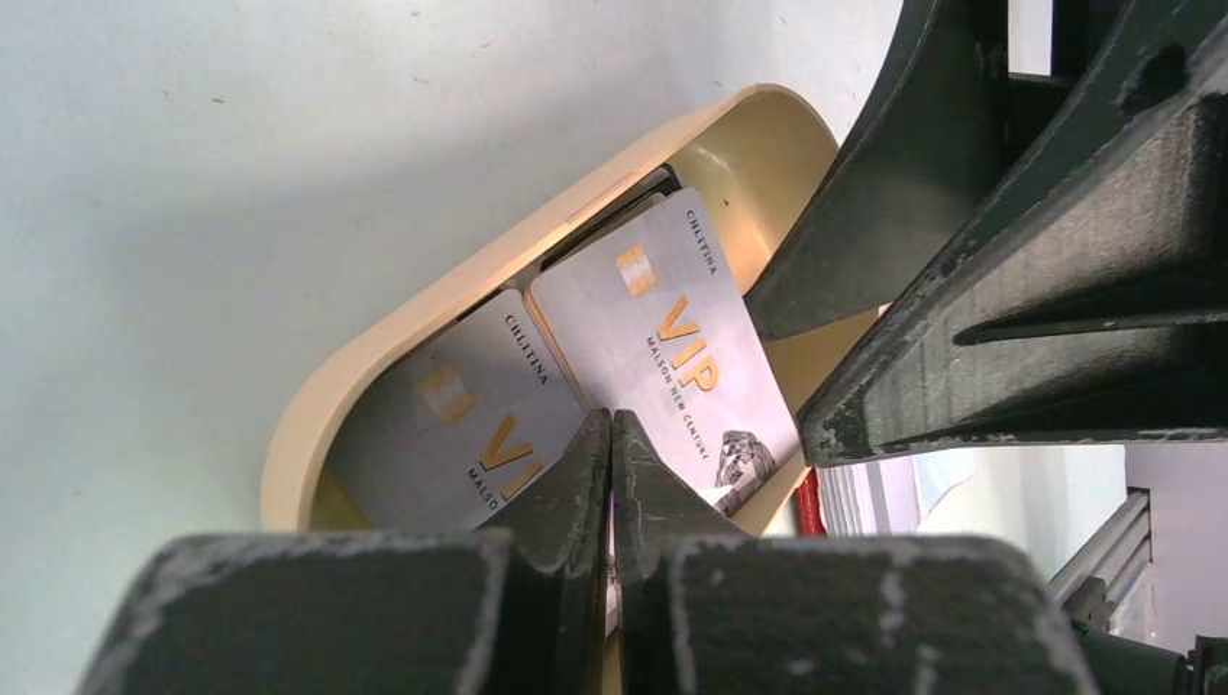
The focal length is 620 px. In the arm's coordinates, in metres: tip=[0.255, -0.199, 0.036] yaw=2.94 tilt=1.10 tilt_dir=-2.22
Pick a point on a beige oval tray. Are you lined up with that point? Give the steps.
Beige oval tray: pixel (747, 148)
Spot straight below the gripper: (537, 419)
Error right in the image ≈ 0.067 m
Error up in the image ≈ 0.087 m
Image right, in the arm's axes = (cos(yaw), sin(yaw)) = (cos(2.94), sin(2.94)) = (-0.980, 0.200)
Image up, in the arm's axes = (-sin(yaw), cos(yaw)) = (-0.200, -0.980)
Move = error right × image right + error up × image up = 0.067 × (-0.980, 0.200) + 0.087 × (-0.200, -0.980) = (-0.083, -0.072) m
New position = tip + move = (0.255, -0.199) + (-0.083, -0.072) = (0.172, -0.271) m
Length of the move = √((-0.083)² + (-0.072)²) = 0.110 m
Lined up (within 0.02 m)? 0.110 ≥ 0.02, so no
